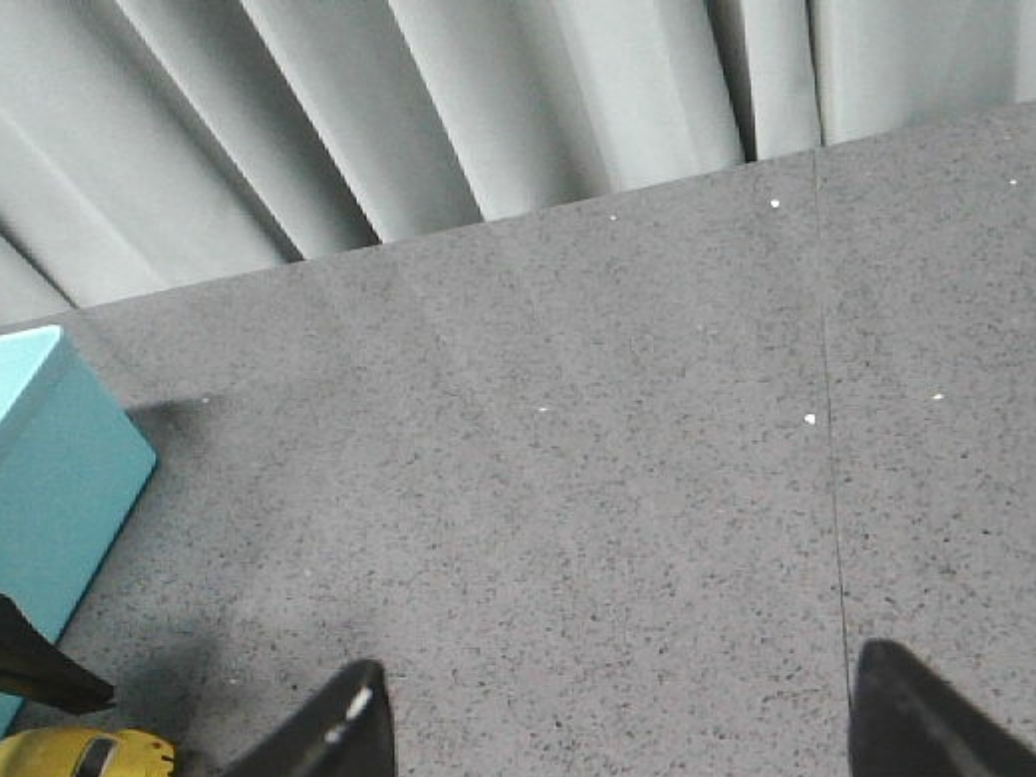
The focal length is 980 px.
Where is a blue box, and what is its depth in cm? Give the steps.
Location: (70, 463)
Opposite edges: (69, 343), (69, 618)
Size in pixels = 618 - 343 = 275 px
True size ≈ 15.1 cm
Distance from the camera = focal length * true size / size in pixels = 980 * 15.1 / 275 = 53.8 cm
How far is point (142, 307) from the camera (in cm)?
76.5
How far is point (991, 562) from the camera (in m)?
0.394
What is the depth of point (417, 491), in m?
0.530
